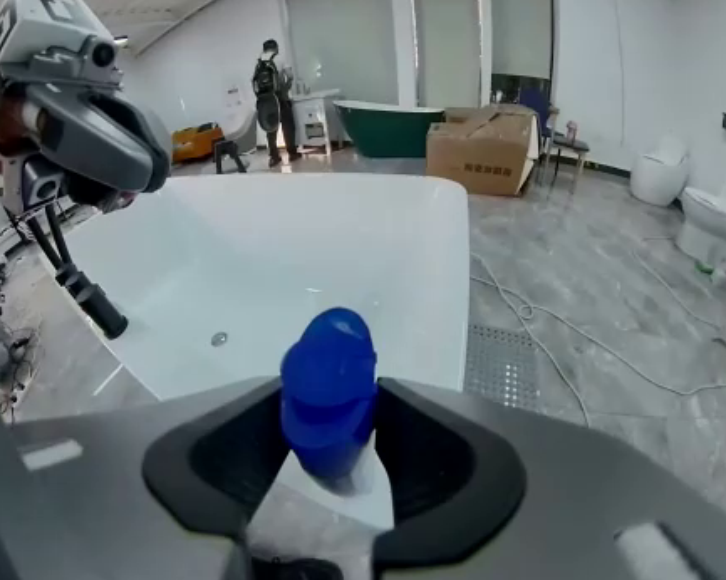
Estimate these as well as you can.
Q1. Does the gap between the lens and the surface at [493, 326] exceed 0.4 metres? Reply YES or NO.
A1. YES

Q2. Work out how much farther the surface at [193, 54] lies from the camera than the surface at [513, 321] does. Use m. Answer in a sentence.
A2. The surface at [193, 54] is farther by 1.68 metres.

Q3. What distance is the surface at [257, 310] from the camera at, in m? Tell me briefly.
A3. 0.97 metres.

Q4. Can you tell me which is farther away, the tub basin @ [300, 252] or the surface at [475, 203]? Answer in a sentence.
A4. The surface at [475, 203] is further away.

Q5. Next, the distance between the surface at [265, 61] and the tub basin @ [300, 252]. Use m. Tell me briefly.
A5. About 3.08 metres.

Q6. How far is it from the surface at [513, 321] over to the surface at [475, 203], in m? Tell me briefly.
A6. Looks like 1.11 metres.

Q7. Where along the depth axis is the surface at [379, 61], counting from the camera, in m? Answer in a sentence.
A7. That's 2.46 metres.

